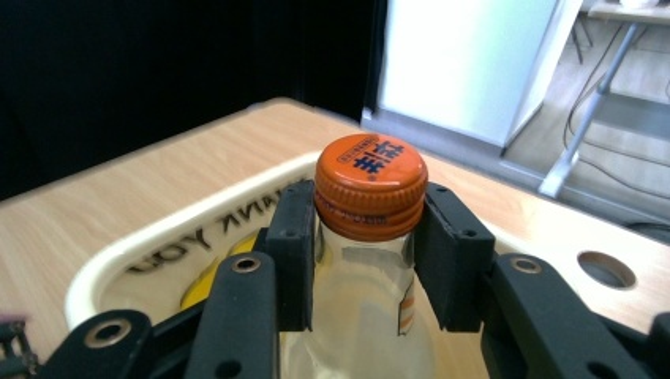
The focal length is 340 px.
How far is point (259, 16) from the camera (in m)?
1.36
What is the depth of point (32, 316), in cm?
28.1
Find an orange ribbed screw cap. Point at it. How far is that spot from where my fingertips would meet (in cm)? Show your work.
Where the fingertips would meet: at (361, 209), depth ≈ 11.2 cm
Orange ribbed screw cap: at (370, 177), depth ≈ 7.9 cm
Forward = object depth - fingertip depth = 7.9 - 11.2 = -3.3 cm
Right of the fingertips ≈ -0.1 cm
Down from the fingertips ≈ -0.9 cm
Straight-line distance = √(forward² + right² + down²) = √((-3.3)² + (-0.1)² + (-0.9)²) = 3.4 cm
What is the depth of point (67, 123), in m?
1.00
